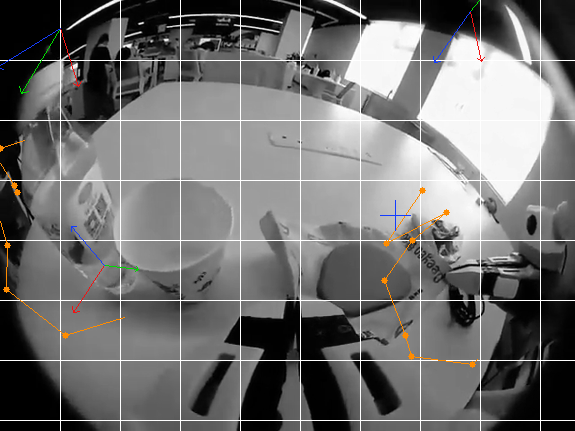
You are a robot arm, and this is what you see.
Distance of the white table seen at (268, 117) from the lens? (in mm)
449
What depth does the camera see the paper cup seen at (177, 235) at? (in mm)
130
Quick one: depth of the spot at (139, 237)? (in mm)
94
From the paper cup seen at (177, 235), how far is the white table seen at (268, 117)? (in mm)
421
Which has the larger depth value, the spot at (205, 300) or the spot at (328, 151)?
spot at (328, 151)
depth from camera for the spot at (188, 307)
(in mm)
125
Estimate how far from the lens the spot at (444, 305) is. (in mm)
191
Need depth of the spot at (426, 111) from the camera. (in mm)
1946
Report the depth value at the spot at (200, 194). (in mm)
112
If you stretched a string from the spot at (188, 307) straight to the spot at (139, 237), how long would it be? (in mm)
71
